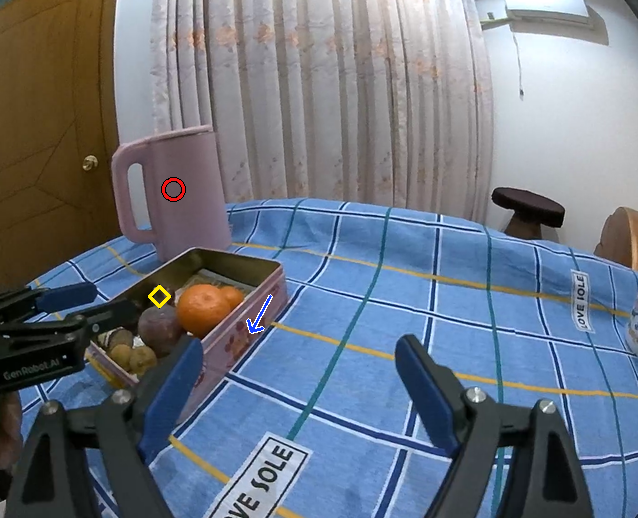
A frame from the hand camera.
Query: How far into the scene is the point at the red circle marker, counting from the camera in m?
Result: That's 0.371 metres.
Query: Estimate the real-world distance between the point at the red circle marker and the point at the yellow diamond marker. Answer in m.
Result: I get 0.177 metres.
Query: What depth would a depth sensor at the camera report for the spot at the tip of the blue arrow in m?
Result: Approximately 0.253 metres.
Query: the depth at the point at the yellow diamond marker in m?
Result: I'd estimate 0.281 metres.
